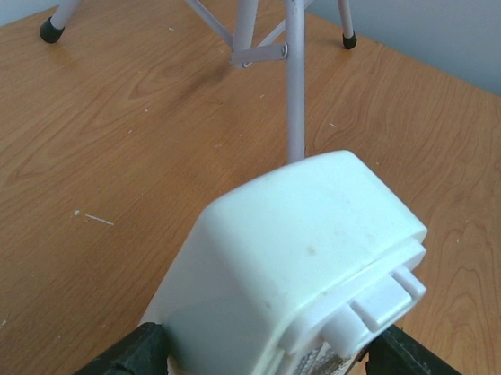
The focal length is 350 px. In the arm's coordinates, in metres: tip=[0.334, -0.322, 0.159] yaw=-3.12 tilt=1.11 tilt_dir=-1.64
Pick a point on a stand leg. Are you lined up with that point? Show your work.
Stand leg: at (294, 57)
Spot straight below the gripper: (266, 344)
Error right in the picture ≈ 0.022 m
Error up in the picture ≈ 0.201 m
Picture right, in the arm's axes = (cos(yaw), sin(yaw)) = (cos(-3.12), sin(-3.12)) = (-1.000, -0.022)
Picture up, in the arm's axes = (-sin(yaw), cos(yaw)) = (0.022, -1.000)
Move = error right × picture right + error up × picture up = 0.022 × (-1.000, -0.022) + 0.201 × (0.022, -1.000) = (-0.018, -0.201) m
New position = tip + move = (0.334, -0.322) + (-0.018, -0.201) = (0.316, -0.523) m
Distance to move = √((-0.018)² + (-0.201)²) = 0.202 m
Lined up (within 0.02 m)? 0.202 ≥ 0.02, so no
